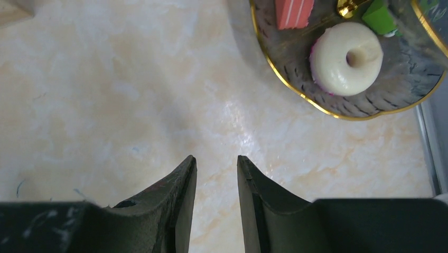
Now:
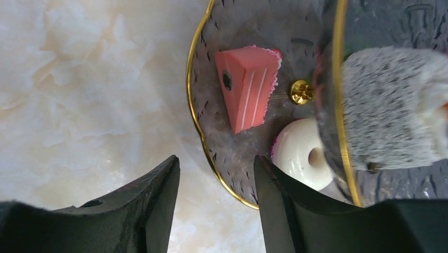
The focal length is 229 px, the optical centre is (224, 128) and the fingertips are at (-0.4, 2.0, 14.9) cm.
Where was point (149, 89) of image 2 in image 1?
out of view
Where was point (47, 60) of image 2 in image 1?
out of view
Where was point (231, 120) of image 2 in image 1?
[277, 17]
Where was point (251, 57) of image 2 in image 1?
out of view
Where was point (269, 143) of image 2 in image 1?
[308, 50]
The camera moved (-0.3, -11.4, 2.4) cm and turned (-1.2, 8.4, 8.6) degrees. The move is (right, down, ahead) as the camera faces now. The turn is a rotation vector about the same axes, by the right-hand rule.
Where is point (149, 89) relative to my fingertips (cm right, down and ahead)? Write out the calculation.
In image 1: out of view, so can't triangulate
Estimated depth ≈ 18.6 cm
Right of the camera = (x - centre x) × depth / focal length = (149 - 224) × 18.6 / 229 = -6.1 cm
Down from the camera = (y - centre y) × depth / focal length = (89 - 128) × 18.6 / 229 = -3.2 cm
From the fingertips = (right, down, depth) - fingertips = (-6.1, -3.2, 18.6) - (-0.4, 2.0, 14.9) = (-5.7, -5.2, 3.7) cm
If I closed now, would that point be between the fingertips? no
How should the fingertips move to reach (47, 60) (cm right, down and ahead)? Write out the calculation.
In image 1: out of view, so can't triangulate
Estimated depth ≈ 16.1 cm
Right of the camera ≈ -12.6 cm
Down from the camera ≈ -4.8 cm
From the fingertips = (right, down, depth) - fingertips = (-12.6, -4.8, 16.1) - (-0.4, 2.0, 14.9) = (-12.2, -6.8, 1.2) cm
If I closed now, would that point be between the fingertips? no
